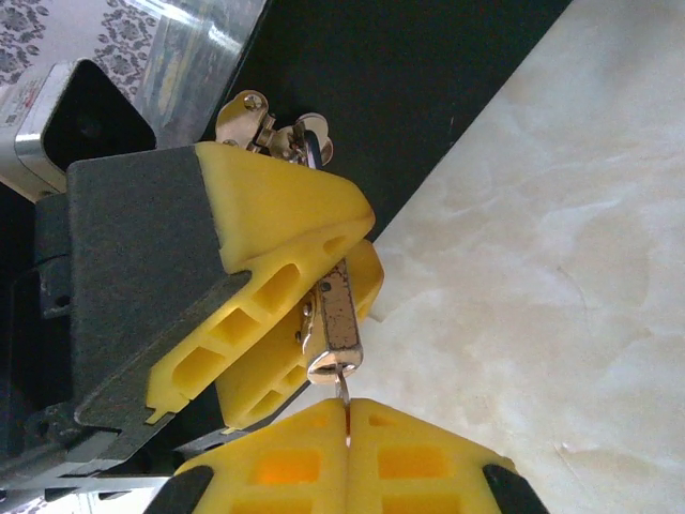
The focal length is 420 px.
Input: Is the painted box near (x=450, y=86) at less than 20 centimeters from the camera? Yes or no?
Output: Yes.
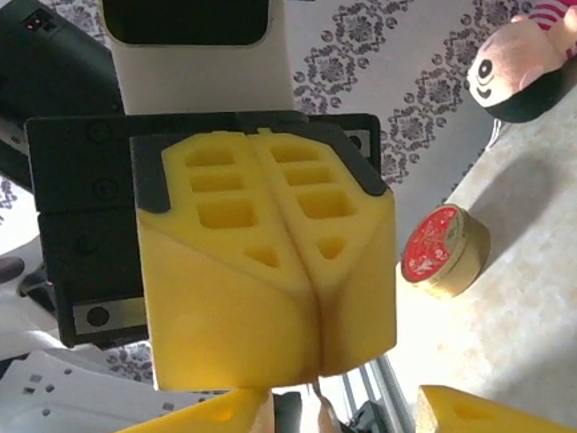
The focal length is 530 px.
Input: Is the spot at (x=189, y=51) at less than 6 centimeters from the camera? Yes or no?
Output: No.
